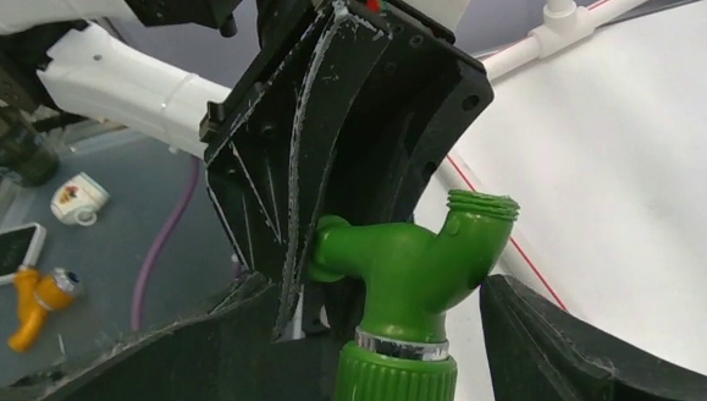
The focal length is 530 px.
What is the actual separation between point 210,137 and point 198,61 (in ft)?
1.670

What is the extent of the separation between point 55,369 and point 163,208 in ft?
0.688

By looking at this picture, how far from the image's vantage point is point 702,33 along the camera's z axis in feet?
1.744

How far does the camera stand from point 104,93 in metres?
0.425

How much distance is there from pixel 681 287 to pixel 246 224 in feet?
1.110

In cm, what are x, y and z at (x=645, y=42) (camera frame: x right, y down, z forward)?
(31.5, -17.1, 55.3)

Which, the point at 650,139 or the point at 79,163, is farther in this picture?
the point at 79,163

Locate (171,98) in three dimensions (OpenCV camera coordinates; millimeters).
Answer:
(-140, -78, 418)

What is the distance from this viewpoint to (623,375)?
0.072 meters

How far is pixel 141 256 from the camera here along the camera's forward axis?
1.981 ft

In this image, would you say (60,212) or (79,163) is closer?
(60,212)

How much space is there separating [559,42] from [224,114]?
473 mm

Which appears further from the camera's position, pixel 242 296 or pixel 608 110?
pixel 608 110

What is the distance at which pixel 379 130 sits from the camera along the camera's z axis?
199 millimetres

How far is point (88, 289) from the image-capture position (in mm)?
596

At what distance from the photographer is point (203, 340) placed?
3.69 inches

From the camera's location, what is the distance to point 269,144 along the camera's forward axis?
20.8 centimetres

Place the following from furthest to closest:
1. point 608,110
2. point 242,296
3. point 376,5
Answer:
point 608,110
point 376,5
point 242,296

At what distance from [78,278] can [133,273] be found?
75 mm

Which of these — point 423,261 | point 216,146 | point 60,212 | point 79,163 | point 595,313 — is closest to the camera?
point 423,261

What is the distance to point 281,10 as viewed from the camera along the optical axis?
0.738 feet

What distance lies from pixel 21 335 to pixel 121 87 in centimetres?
30.7

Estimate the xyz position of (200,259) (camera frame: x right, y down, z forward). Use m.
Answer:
(-0.161, 0.063, 0.569)
